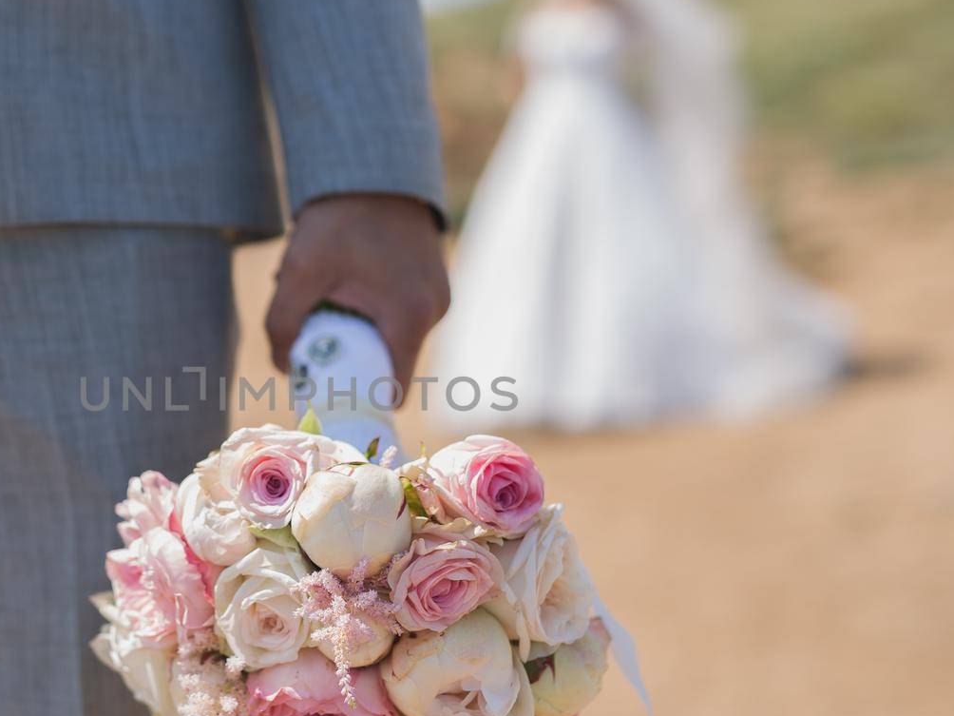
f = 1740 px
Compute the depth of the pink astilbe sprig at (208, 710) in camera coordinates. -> 903 millimeters, roughly.
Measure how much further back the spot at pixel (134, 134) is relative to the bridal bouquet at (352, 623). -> Just about 194 millimeters.
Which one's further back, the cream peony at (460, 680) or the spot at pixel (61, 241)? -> I'd go with the spot at pixel (61, 241).
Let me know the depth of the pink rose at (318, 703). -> I'd estimate 898 millimeters.
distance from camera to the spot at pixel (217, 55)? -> Depth: 1132 millimeters.
